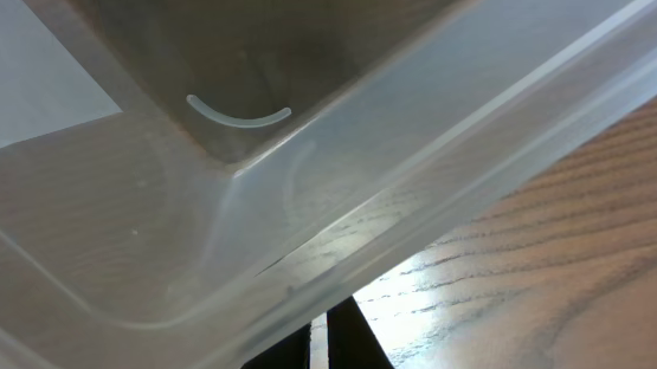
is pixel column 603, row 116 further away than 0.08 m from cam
yes
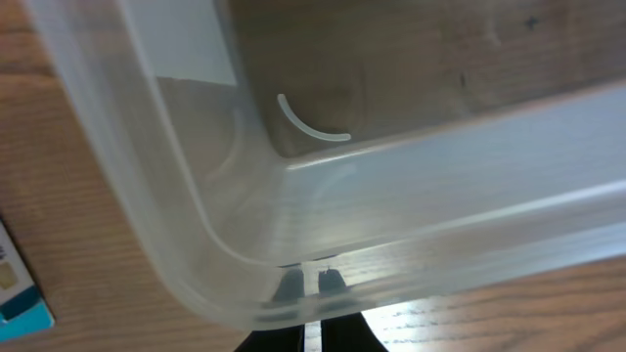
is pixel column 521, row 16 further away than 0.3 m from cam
no
